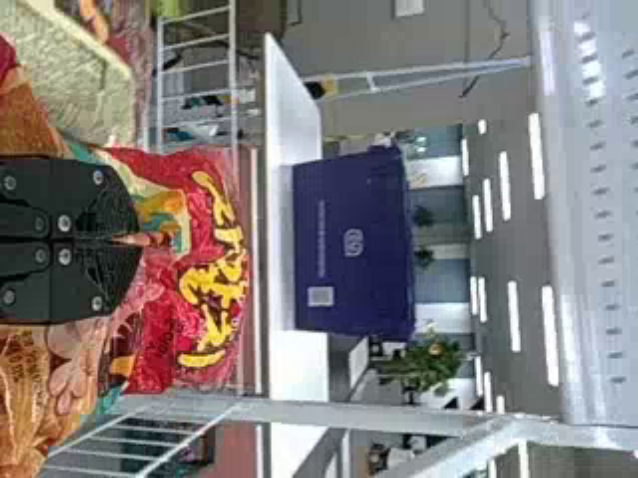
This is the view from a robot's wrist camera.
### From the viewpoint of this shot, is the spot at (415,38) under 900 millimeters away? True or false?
False.

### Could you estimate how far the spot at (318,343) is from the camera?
Somewhere near 146.2 centimeters.

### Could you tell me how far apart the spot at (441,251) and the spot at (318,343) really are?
Roughly 862.4 centimeters.

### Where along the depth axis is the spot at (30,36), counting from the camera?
Roughly 23.4 centimeters from the viewpoint.

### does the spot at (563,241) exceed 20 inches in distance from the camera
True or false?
False.

